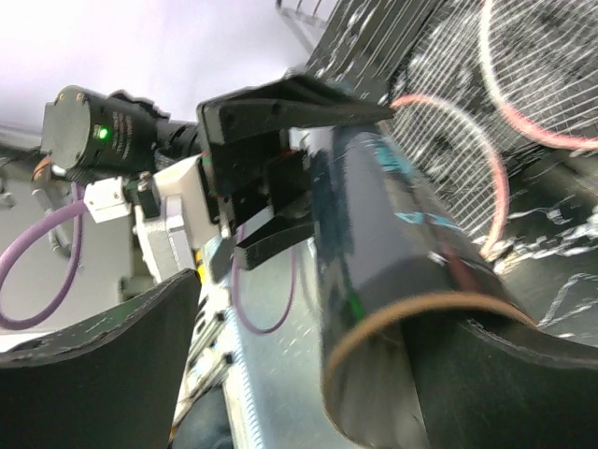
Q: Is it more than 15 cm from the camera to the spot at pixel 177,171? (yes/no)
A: yes
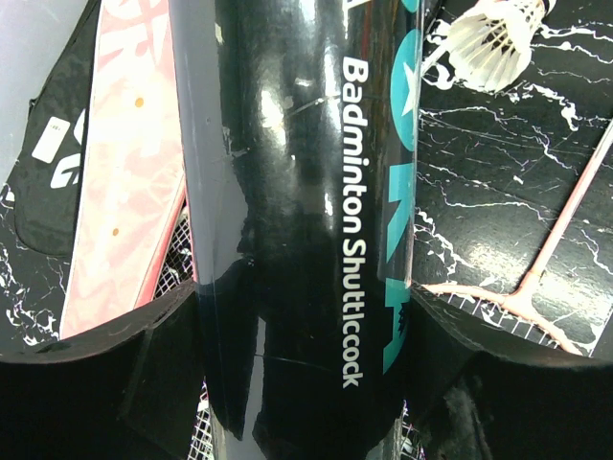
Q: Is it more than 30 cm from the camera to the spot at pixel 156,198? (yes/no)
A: yes
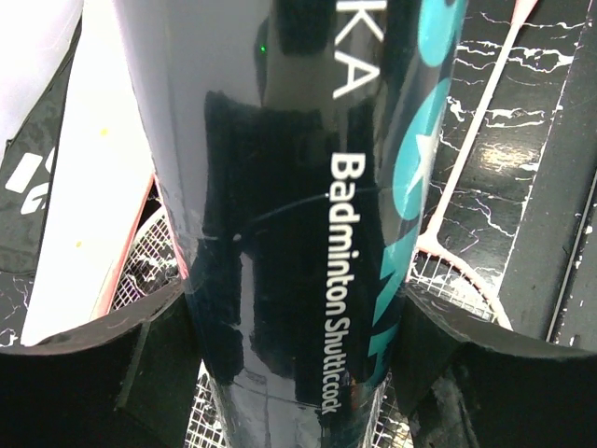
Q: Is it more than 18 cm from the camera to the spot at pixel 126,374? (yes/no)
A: no
